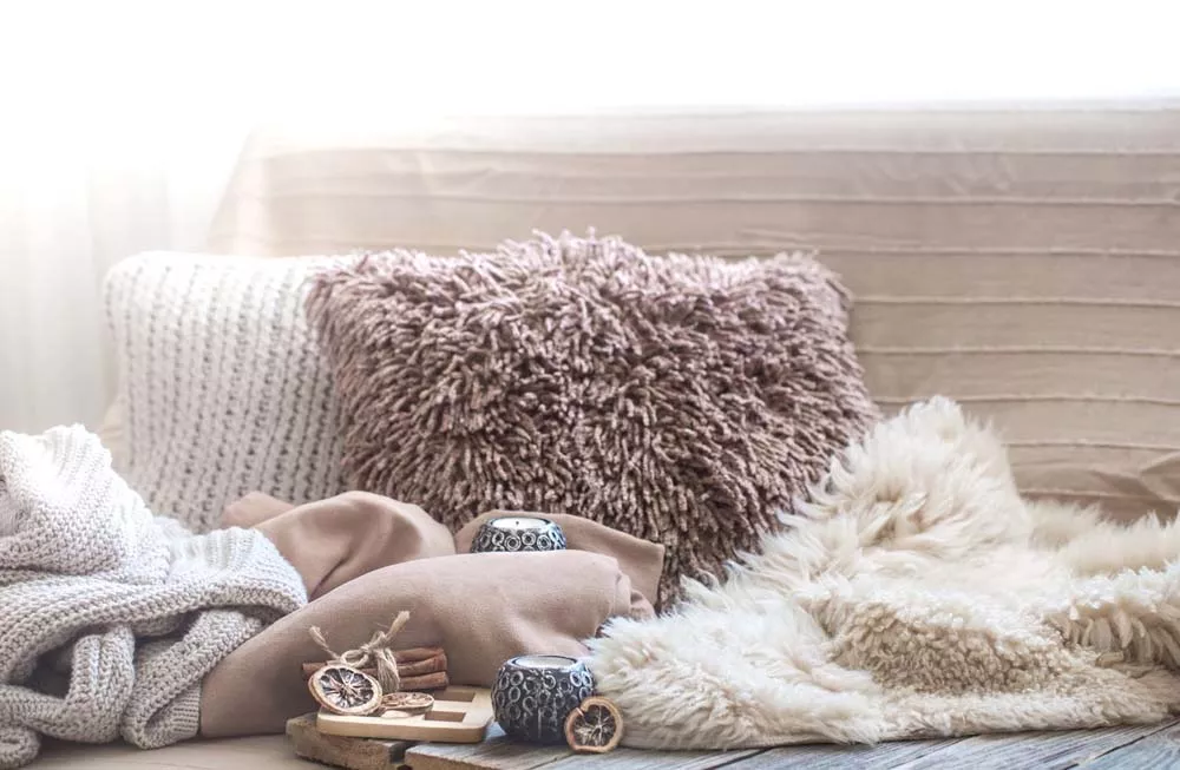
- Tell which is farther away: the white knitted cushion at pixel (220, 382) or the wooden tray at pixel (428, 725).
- the white knitted cushion
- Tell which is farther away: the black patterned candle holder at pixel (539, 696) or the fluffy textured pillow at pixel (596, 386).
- the fluffy textured pillow
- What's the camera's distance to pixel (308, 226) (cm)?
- 205.1 cm
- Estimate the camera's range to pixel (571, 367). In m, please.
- 1.658 m
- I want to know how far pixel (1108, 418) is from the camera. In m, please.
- 1.819 m
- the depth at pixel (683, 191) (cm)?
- 194.8 cm
